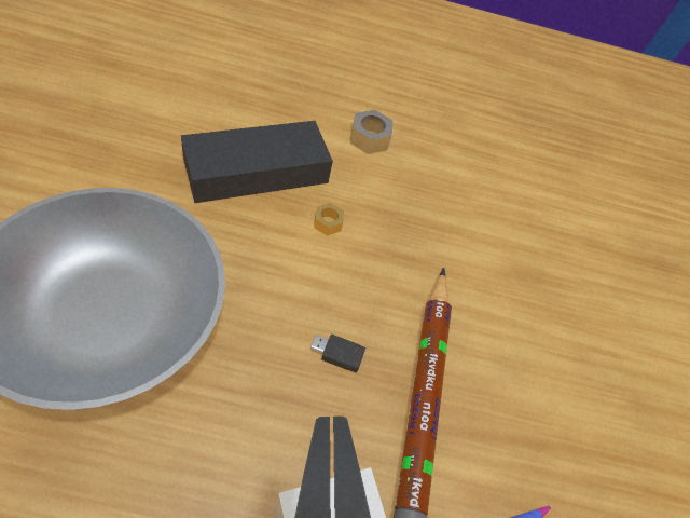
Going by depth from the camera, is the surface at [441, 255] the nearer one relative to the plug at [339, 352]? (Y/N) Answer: N
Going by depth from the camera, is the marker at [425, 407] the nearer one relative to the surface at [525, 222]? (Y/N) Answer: Y
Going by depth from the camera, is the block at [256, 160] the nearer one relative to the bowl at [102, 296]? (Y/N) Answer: N
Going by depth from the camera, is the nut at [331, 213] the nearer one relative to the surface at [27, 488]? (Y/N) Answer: N
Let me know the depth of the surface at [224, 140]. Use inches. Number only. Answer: 12.5
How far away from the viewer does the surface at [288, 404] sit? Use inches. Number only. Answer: 10.1
